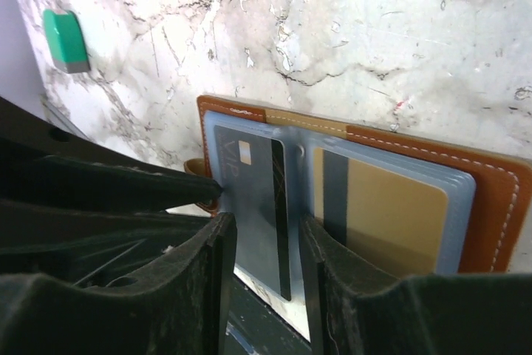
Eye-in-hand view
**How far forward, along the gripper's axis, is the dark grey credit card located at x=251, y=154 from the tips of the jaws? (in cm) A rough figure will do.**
2 centimetres.

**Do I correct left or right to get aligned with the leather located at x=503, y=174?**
Right.

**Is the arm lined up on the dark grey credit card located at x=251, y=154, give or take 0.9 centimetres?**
No.

